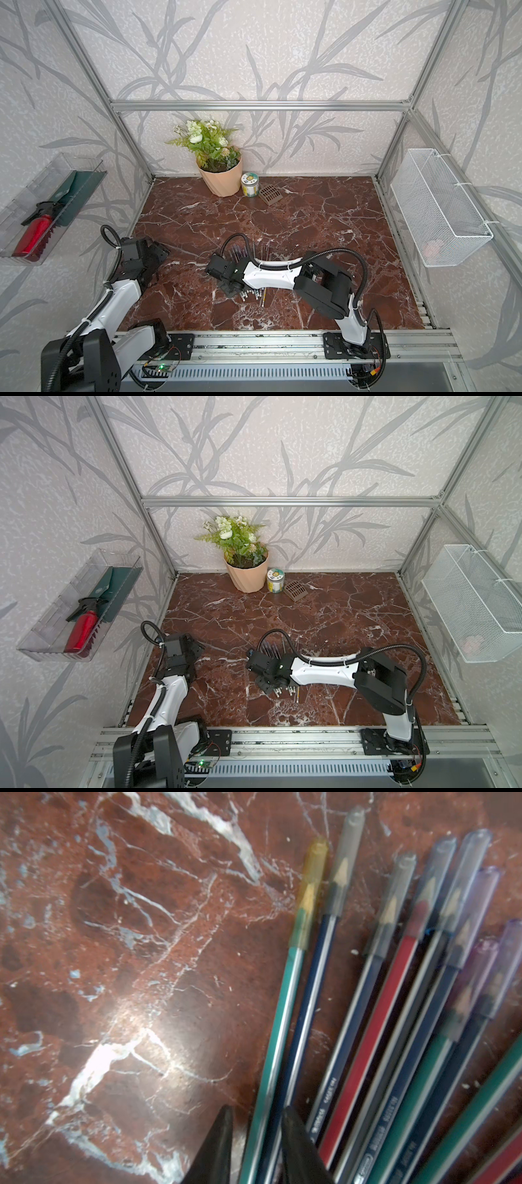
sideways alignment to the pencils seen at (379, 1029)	Right 5.6 centimetres
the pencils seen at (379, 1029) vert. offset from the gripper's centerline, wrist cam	Up 2.7 centimetres
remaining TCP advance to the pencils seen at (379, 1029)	2.1 centimetres
